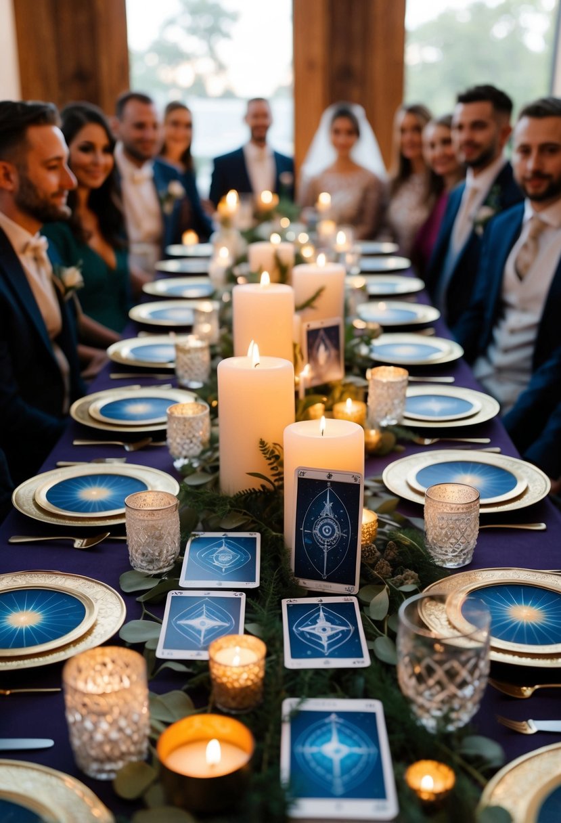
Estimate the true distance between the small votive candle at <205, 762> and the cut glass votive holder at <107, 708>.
0.09 metres
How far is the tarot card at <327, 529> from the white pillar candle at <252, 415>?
0.20 metres
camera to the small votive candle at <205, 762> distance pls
1.04 metres
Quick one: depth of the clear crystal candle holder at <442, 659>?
1.07 metres
